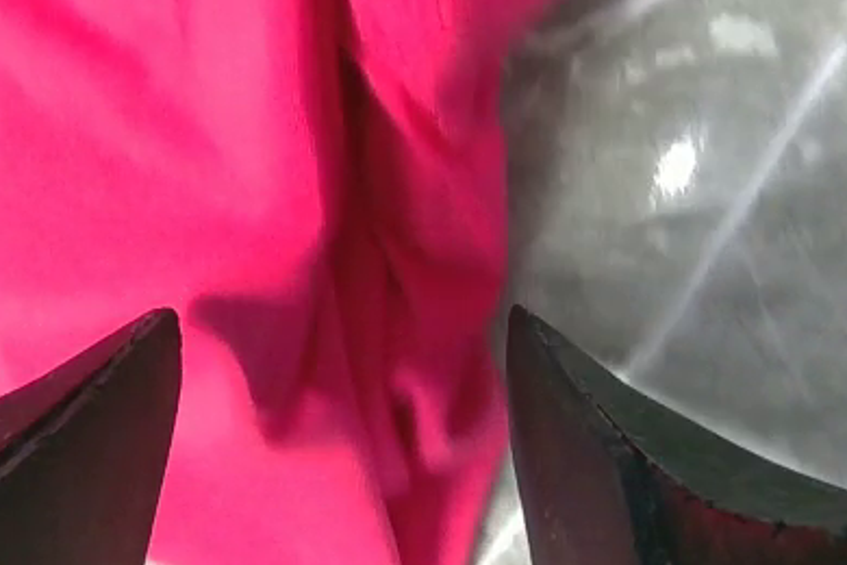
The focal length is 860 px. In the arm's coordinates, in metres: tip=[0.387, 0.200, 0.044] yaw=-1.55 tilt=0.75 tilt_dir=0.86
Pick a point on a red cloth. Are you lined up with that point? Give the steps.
Red cloth: pixel (137, 11)
Spot straight below the gripper: (337, 332)
Offset right in the image ≈ -0.039 m
Offset up in the image ≈ 0.052 m
Image right, in the arm's axes = (cos(yaw), sin(yaw)) = (cos(-1.55), sin(-1.55)) = (0.021, -1.000)
Image up, in the arm's axes = (-sin(yaw), cos(yaw)) = (1.000, 0.021)
Move = offset right × image right + offset up × image up = -0.039 × (0.021, -1.000) + 0.052 × (1.000, 0.021) = (0.051, 0.040) m
Target = tip + move = (0.387, 0.200) + (0.051, 0.040) = (0.438, 0.240) m
Distance to move = √(0.051² + 0.040²) = 0.065 m
Lined up (within 0.02 m)? 0.065 ≥ 0.02, so no
